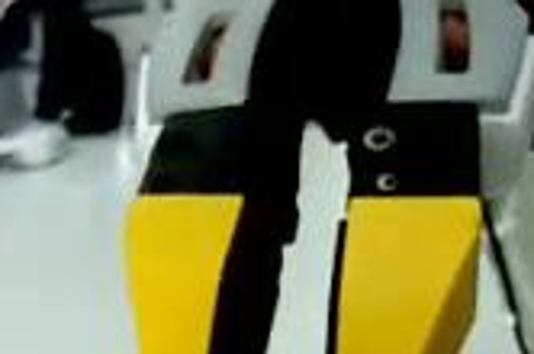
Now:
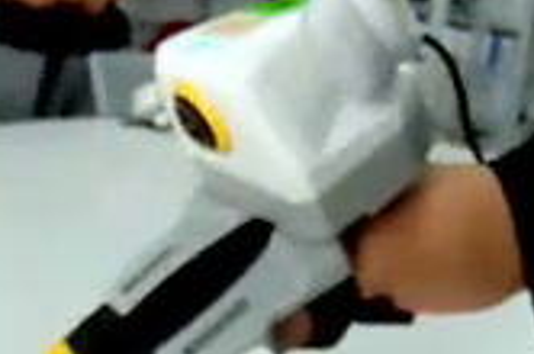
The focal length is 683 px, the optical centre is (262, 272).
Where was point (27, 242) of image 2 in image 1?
out of view
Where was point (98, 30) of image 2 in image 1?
out of view
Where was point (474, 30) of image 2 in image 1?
hidden
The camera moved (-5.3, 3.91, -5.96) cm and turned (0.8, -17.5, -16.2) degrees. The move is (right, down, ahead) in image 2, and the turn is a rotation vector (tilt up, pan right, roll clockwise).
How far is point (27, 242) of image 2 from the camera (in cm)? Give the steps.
In image 1: out of view, so can't triangulate
Depth by eye: about 59.7 cm
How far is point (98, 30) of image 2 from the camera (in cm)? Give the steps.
In image 1: out of view, so can't triangulate
Depth by eye: about 154.4 cm
